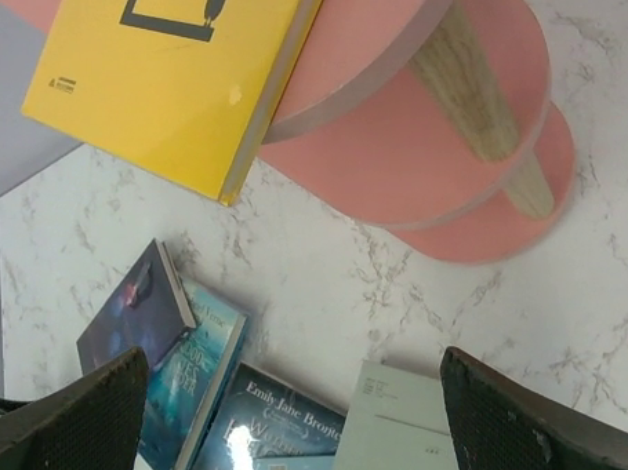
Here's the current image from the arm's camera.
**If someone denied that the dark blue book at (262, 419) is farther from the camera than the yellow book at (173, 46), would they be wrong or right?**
Wrong

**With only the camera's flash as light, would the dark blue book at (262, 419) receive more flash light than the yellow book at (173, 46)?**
No

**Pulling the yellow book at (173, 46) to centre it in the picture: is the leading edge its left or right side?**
Right

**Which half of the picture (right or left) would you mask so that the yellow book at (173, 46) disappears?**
Left

